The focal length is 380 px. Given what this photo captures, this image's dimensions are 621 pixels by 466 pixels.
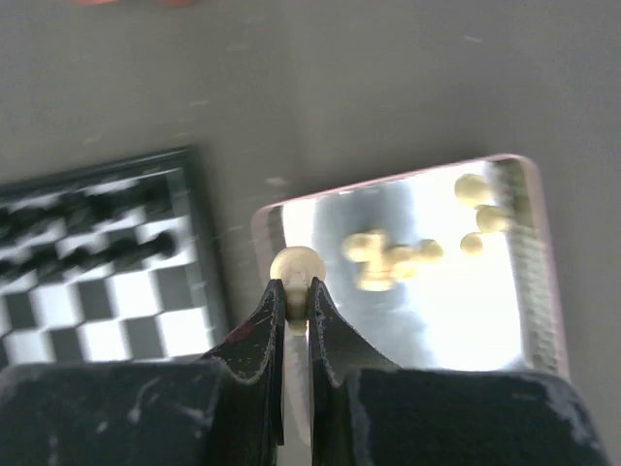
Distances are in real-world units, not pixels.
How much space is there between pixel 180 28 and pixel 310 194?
16.3 cm

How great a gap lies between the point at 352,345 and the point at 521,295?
0.772 feet

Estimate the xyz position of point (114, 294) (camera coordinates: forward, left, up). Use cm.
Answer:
(30.0, 15.5, -4.7)

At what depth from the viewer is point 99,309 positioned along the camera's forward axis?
0.997 ft

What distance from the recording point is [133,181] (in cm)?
28.7

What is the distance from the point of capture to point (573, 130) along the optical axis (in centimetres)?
26.0

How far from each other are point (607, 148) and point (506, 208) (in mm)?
77

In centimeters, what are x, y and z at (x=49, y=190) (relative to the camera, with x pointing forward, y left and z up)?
(29.7, 20.5, 3.6)

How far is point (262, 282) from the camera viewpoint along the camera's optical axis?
0.30 metres

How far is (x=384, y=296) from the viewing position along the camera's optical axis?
288 mm

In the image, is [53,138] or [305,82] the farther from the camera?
[53,138]

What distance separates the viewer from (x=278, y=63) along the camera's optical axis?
0.932 ft

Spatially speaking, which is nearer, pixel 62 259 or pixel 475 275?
pixel 475 275

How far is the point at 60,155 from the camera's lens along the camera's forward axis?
318 mm

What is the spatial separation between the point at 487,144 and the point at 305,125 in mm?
132

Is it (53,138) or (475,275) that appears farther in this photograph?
(53,138)

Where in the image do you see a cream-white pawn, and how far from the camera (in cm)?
[296, 265], 15.4 cm

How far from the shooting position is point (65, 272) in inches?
11.99
